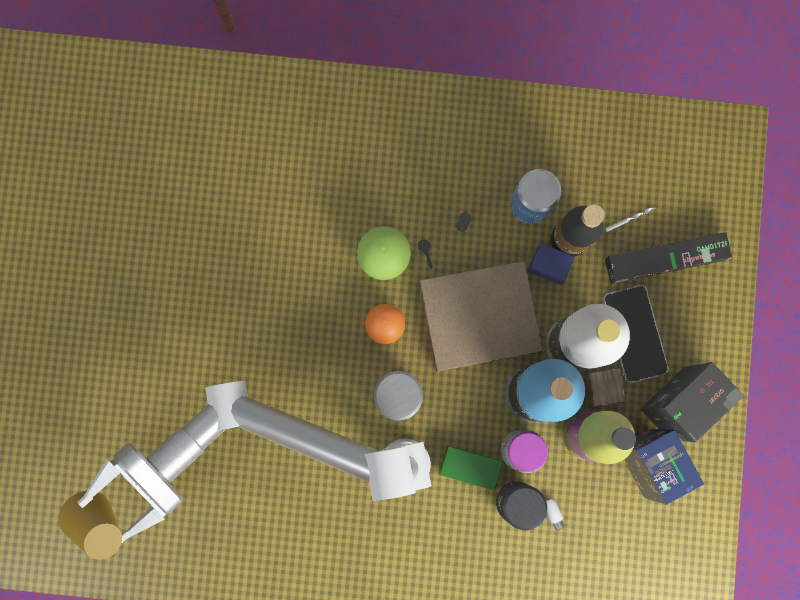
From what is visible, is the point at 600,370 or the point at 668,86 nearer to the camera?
the point at 600,370

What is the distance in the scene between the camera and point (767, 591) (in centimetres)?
273.9

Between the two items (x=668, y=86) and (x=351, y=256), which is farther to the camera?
(x=668, y=86)

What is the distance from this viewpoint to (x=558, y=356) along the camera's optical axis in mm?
1819

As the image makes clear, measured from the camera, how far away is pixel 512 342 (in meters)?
1.884

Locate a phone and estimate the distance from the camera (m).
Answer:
(643, 334), 1.914 m

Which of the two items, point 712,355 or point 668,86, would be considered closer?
point 712,355

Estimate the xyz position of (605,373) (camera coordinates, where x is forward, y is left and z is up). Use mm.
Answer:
(1874, -322, -115)

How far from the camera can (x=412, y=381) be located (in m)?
1.800

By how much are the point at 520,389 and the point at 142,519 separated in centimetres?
58.3

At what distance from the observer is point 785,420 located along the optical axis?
2.778m

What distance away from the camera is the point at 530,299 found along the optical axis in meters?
1.891

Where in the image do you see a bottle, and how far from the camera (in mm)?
[546, 391], 1628 mm

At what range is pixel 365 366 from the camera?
1.911m

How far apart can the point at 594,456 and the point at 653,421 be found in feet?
0.733

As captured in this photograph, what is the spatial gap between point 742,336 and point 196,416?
2.862 ft

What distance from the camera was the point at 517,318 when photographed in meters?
1.888

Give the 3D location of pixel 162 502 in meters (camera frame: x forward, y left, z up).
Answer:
(1.734, 0.344, -0.293)

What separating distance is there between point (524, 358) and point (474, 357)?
89 millimetres
